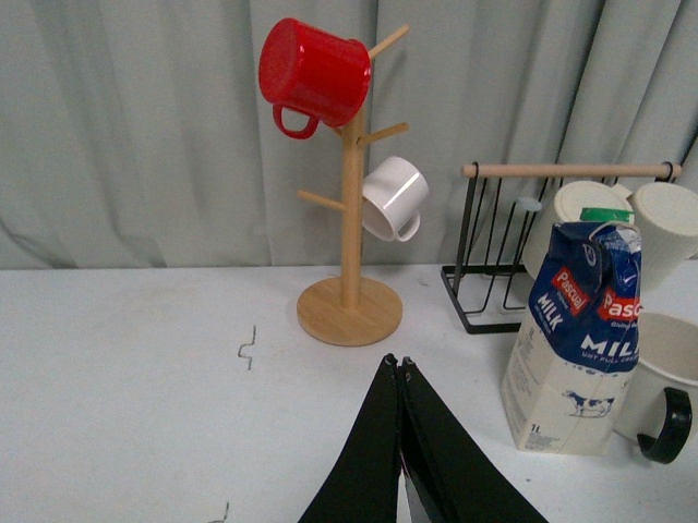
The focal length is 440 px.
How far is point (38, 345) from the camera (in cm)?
46.7
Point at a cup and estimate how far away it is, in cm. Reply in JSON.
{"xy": [396, 187], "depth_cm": 45.5}
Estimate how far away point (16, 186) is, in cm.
51.1
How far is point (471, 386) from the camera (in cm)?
43.2
